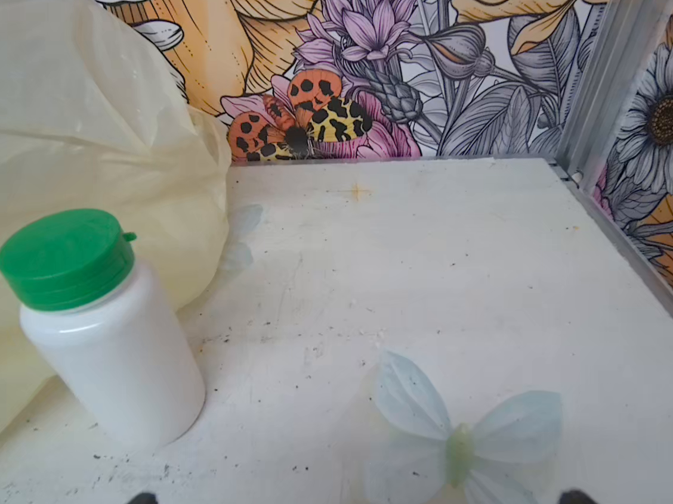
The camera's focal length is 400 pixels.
Can you tell if the point at (324, 241) is more than 70 cm away from the camera? True or false?

false

Please identify which of the point at (502, 4) and the point at (163, 460) is nearest the camera.

The point at (163, 460) is closer.

What's the distance to the point at (248, 367) from the camera position, in centimeters?

It's 24 cm away.

Please compute the straight-line distance between the point at (163, 460) and the point at (553, 23). Give it in centimeters.

Roughly 46 cm in a straight line.

Quick check: how far is the point at (400, 391) from the point at (324, 241), in centimeters?

About 14 cm, straight-line.

closest to cam between the point at (400, 391) and the point at (292, 225)?

The point at (400, 391) is the nearer one.

